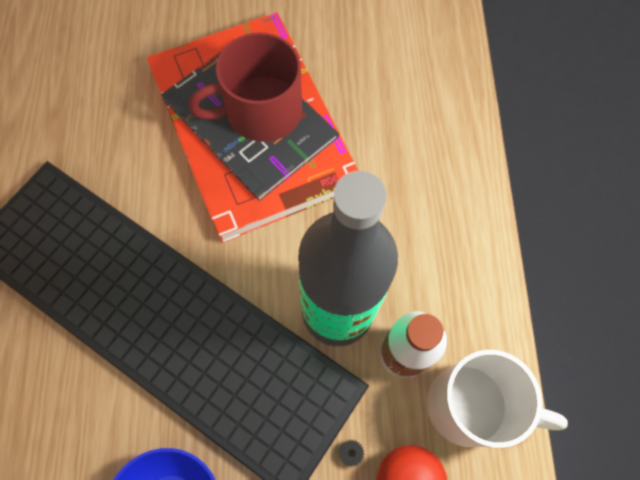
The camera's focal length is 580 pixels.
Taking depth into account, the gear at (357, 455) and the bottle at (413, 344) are 6 in apart.
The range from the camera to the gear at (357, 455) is 22 in.
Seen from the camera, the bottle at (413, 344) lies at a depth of 19 in.
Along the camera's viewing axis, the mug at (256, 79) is 26 in out.
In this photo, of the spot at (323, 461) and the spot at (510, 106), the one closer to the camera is the spot at (323, 461).
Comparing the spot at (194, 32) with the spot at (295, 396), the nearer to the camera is the spot at (295, 396).
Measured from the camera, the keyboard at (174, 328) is 23 in away.
